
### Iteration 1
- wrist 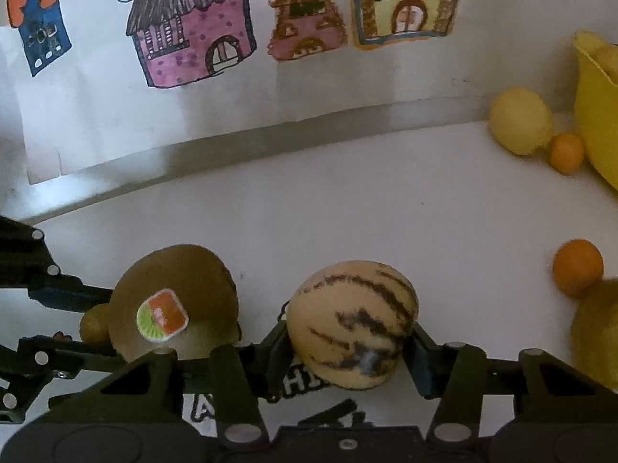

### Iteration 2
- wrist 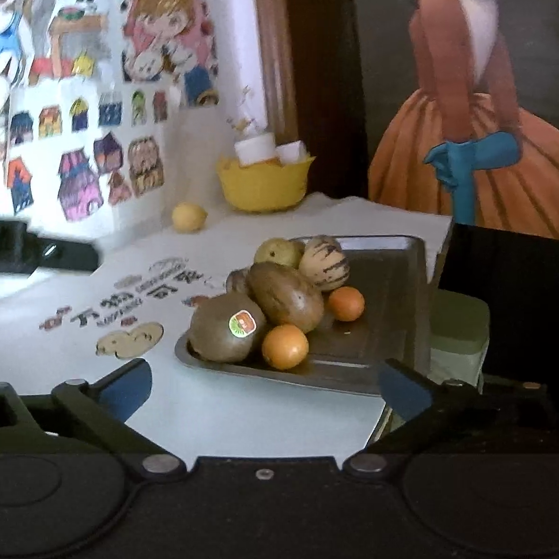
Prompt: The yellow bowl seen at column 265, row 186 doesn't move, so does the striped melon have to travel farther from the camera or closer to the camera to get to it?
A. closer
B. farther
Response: B.

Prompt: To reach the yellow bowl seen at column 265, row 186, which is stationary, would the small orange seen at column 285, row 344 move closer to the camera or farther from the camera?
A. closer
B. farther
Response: B.

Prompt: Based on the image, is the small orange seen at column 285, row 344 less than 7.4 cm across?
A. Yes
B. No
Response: A.

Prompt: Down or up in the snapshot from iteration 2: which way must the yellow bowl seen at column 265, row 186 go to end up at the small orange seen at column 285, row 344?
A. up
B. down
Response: B.

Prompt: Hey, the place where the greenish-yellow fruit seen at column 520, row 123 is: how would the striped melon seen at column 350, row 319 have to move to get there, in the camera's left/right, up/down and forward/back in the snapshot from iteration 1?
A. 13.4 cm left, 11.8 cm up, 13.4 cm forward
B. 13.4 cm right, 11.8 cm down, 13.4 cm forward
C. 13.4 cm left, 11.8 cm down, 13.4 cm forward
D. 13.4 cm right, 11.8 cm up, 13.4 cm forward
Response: D.

